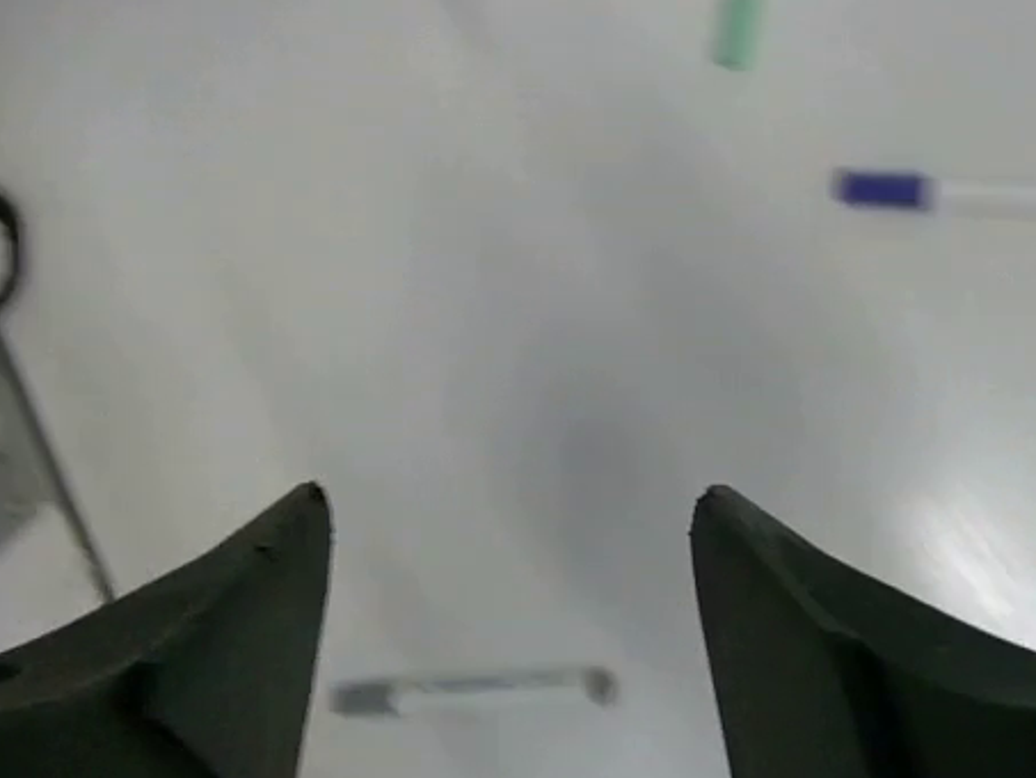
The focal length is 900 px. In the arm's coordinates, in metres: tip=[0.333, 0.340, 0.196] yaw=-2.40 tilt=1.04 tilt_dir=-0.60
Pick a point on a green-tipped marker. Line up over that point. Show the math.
Green-tipped marker: at (737, 19)
Where the gripper would land: (715, 500)
Error right in the image ≈ 0.017 m
Error up in the image ≈ 0.186 m
Image right, in the arm's axes = (cos(yaw), sin(yaw)) = (cos(-2.40), sin(-2.40)) = (-0.737, -0.675)
Image up, in the arm's axes = (-sin(yaw), cos(yaw)) = (0.675, -0.737)
Move = error right × image right + error up × image up = 0.017 × (-0.737, -0.675) + 0.186 × (0.675, -0.737) = (0.113, -0.149) m
Target = tip + move = (0.333, 0.340) + (0.113, -0.149) = (0.446, 0.191) m
Distance to move = √(0.113² + (-0.149)²) = 0.187 m
Lined up before the move (within 0.02 m)? 0.187 ≥ 0.02, so no
